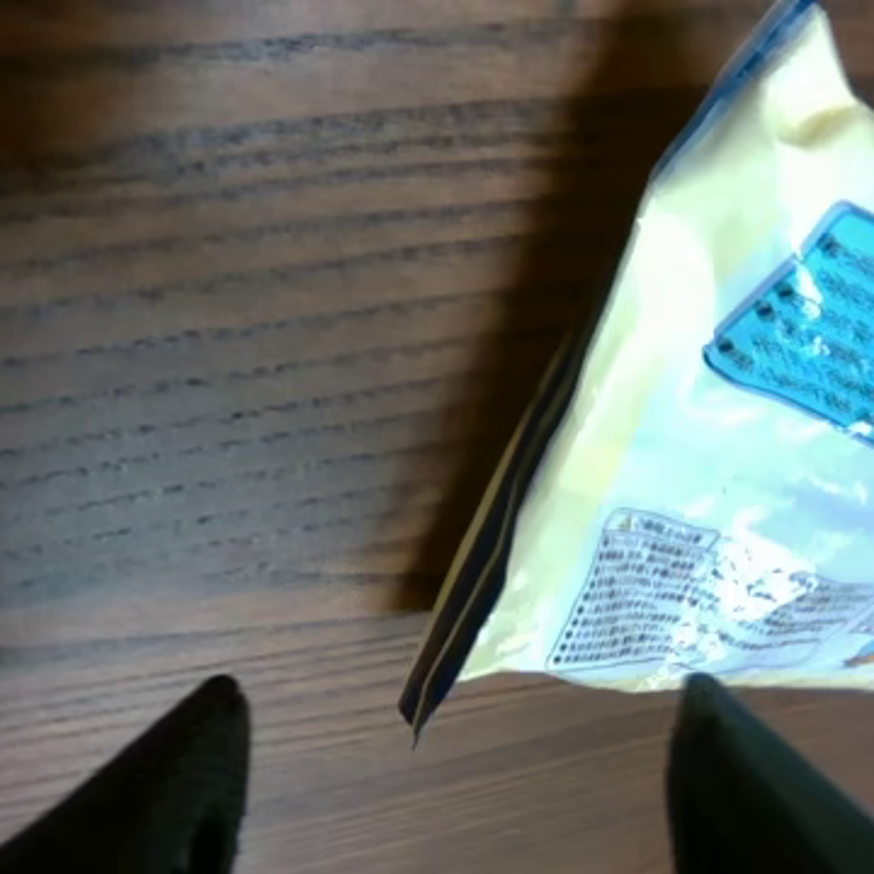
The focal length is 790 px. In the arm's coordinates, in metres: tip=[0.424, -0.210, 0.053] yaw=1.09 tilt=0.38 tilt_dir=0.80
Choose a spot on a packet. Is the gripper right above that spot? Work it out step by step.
Packet: at (865, 440)
Spot straight below the gripper: (323, 460)
Offset right in the picture ~ 0.089 m
Offset up in the picture ~ 0.006 m
Picture right, in the arm's axes = (cos(yaw), sin(yaw)) = (cos(1.09), sin(1.09)) = (0.462, 0.887)
Picture up, in the arm's axes = (-sin(yaw), cos(yaw)) = (-0.887, 0.462)
Move = offset right * picture right + offset up * picture up = 0.089 * (0.462, 0.887) + 0.006 * (-0.887, 0.462) = (0.036, 0.082) m
Goal = tip + move = (0.424, -0.210) + (0.036, 0.082) = (0.460, -0.128) m
Length of the move = sqrt(0.036**2 + 0.082**2) = 0.090 m
Lined up (within 0.02 m)? 0.090 >= 0.02, so no
